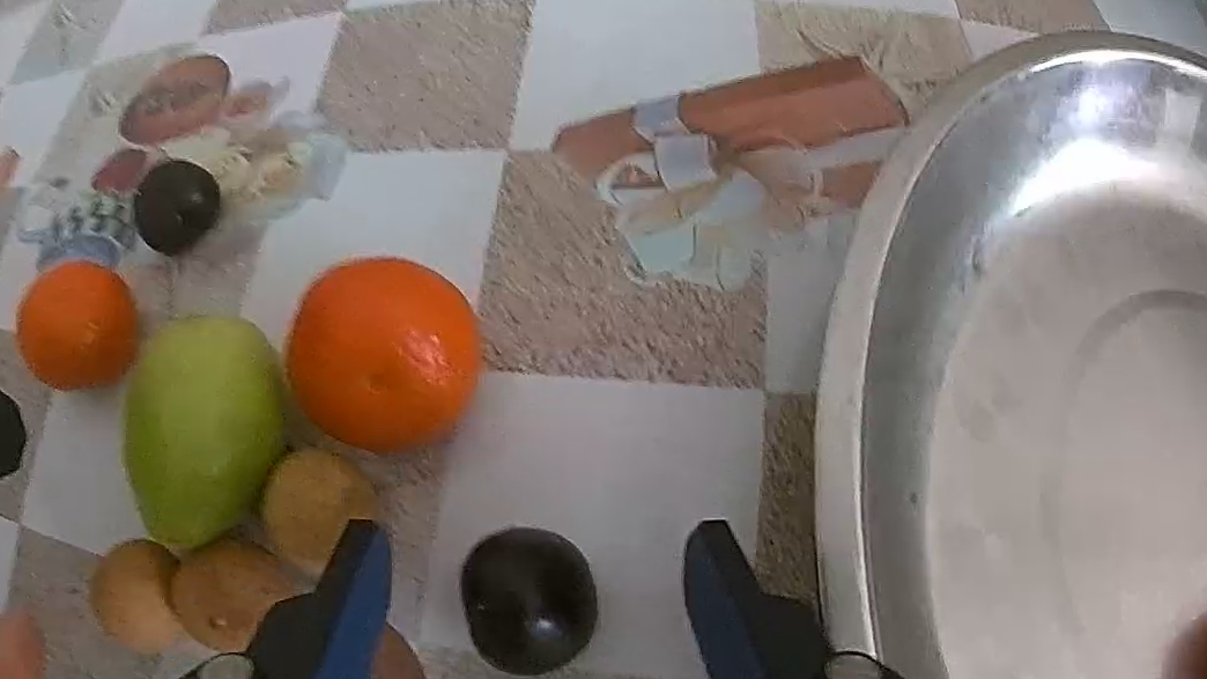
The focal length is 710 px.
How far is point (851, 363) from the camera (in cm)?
11.0
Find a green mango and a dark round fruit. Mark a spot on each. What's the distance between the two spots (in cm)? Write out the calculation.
Green mango: pixel (202, 403), depth ≈ 13.0 cm
Dark round fruit: pixel (531, 597), depth ≈ 11.6 cm
Gap in the image plane ≈ 7.2 cm
Depth gap = 13.0 - 11.6 = 1.4 cm
Distance = √(gap in the image plane² + depth gap²) = √(7.2² + 1.4²) = 7.3 cm
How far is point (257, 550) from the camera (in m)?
0.136
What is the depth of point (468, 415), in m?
0.155
